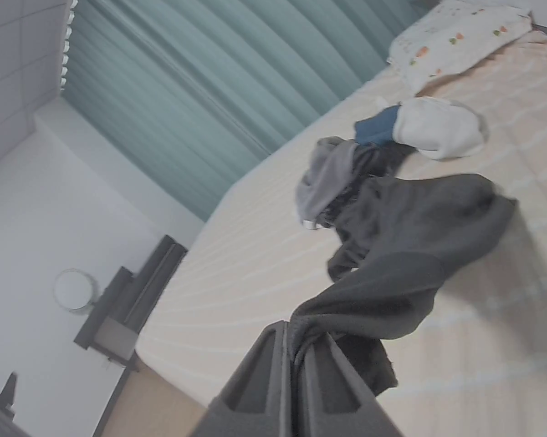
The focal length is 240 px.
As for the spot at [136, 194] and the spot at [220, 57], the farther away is the spot at [136, 194].
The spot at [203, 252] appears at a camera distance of 1.3 metres.
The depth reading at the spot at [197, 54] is 1.6 metres.
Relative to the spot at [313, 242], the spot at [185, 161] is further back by 1.9 metres.
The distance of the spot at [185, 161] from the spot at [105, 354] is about 2.4 metres.
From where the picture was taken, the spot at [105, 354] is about 2.2 metres away.
